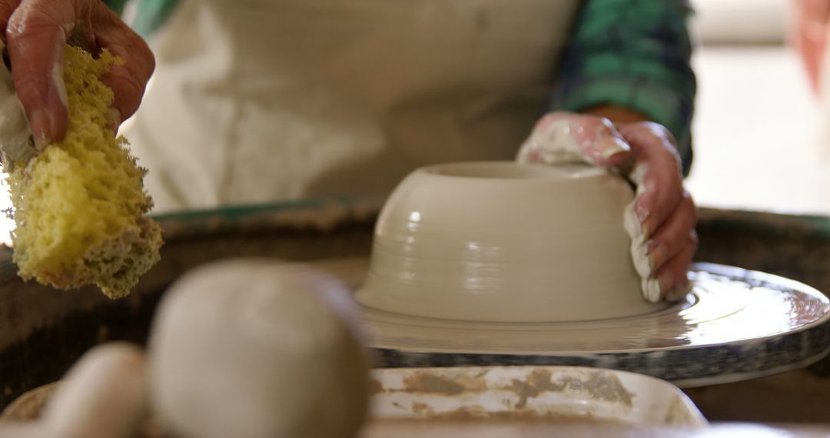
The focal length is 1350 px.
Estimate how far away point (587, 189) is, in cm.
102.6
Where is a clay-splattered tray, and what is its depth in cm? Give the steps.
Position in the image: (529, 396)
Endpoints: (374, 389), (691, 402)
Apparent size = sqrt((691 - 374)**2 + (402 - 389)**2) = 317 px
Actual size ~ 17.5 cm
Distance from the camera = focal length * actual size / apparent size = 1350 * 17.5 / 317 = 74.5 cm
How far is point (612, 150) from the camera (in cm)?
104.1
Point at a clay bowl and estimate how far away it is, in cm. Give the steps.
Position in the image: (506, 247)
Endpoints: (373, 247), (628, 243)
Apparent size = sqrt((628 - 373)**2 + (247 - 243)**2) = 255 px
Actual size ~ 19.0 cm
Distance from the camera = focal length * actual size / apparent size = 1350 * 19.0 / 255 = 100.6 cm
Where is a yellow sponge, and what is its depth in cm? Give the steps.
Position in the image: (84, 197)
Endpoints: (81, 51), (84, 284)
Apparent size = sqrt((84 - 81)**2 + (284 - 51)**2) = 233 px
Actual size ~ 14.4 cm
Distance from the camera = focal length * actual size / apparent size = 1350 * 14.4 / 233 = 83.4 cm
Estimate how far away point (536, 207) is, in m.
1.003
